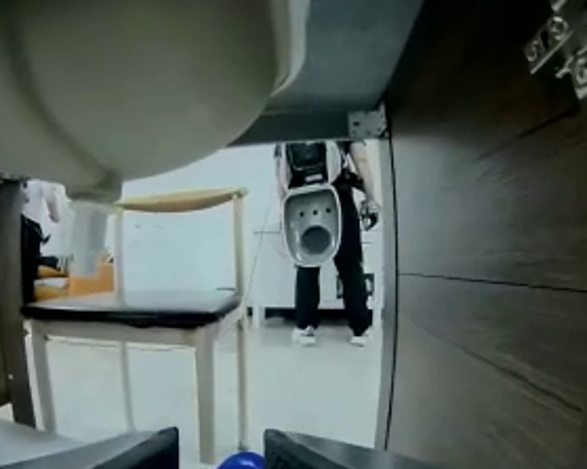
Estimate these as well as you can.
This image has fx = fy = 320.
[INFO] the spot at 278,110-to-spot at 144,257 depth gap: 208 centimetres
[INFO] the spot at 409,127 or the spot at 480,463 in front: the spot at 480,463
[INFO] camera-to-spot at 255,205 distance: 299 centimetres
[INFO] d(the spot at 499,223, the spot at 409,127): 22 centimetres
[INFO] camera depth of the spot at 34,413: 46 centimetres
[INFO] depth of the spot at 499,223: 21 centimetres
